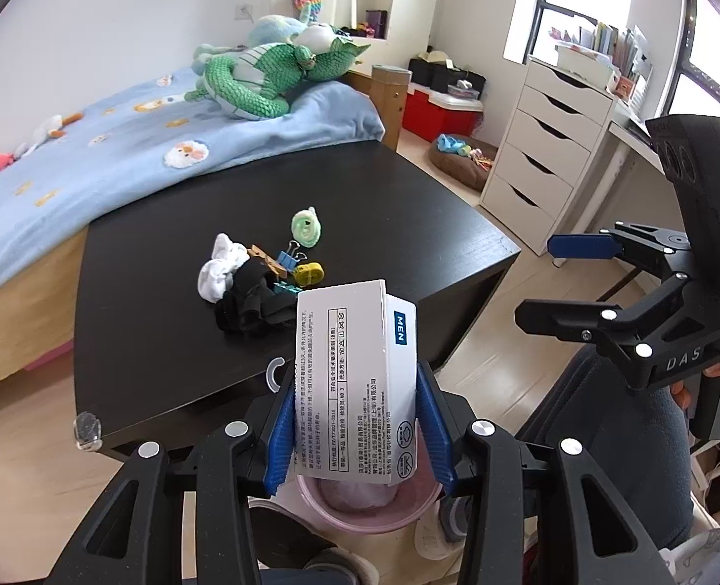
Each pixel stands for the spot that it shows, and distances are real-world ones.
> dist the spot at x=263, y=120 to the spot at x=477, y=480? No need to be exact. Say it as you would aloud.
Six hundred twenty-seven millimetres.
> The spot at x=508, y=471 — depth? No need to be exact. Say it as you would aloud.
Fifty-eight millimetres.
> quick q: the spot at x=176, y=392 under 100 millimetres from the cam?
No.
